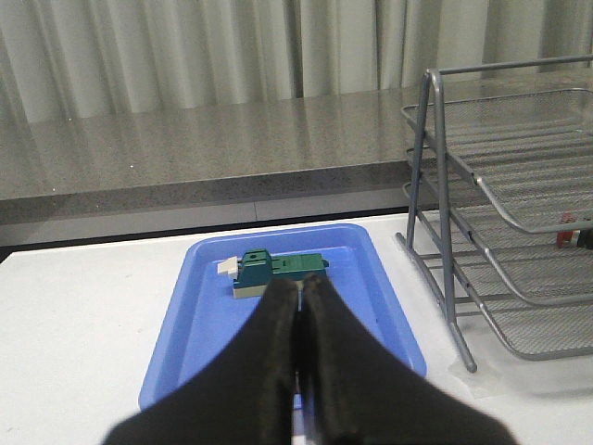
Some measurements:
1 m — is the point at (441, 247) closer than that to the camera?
Yes.
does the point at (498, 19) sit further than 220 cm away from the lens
No.
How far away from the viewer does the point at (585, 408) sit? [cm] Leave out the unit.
39.3
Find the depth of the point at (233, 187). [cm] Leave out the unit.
73.6
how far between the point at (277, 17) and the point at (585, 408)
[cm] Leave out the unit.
106.9
